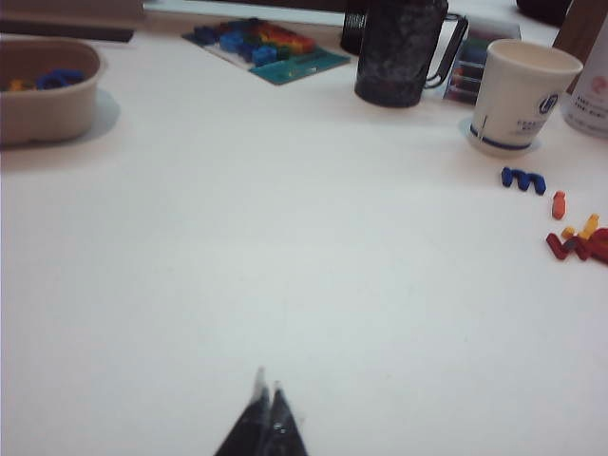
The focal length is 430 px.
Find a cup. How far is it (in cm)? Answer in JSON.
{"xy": [526, 78], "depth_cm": 33.8}
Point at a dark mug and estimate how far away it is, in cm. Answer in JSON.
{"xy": [402, 28], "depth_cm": 40.3}
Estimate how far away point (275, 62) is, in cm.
51.1
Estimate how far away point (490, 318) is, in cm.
24.9
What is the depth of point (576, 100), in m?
0.45
